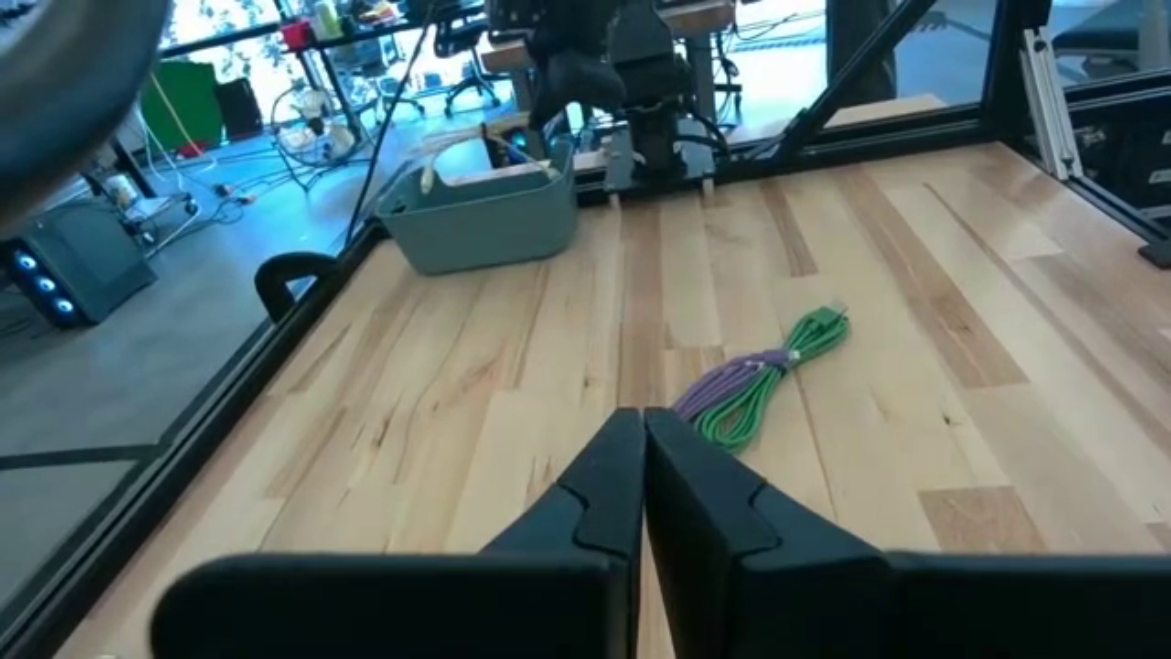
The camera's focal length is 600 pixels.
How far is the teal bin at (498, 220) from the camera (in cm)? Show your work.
Real size: about 19.9 cm
Edges: (390, 230), (575, 194)
Size in the image = sqrt((575 - 390)^2 + (230 - 194)^2) = 188 px
Distance = focal length * real size / size in the image = 600 * 19.9 / 188 = 63.5 cm
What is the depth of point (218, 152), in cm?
473.2
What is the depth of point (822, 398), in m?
0.389
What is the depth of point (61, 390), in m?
2.615
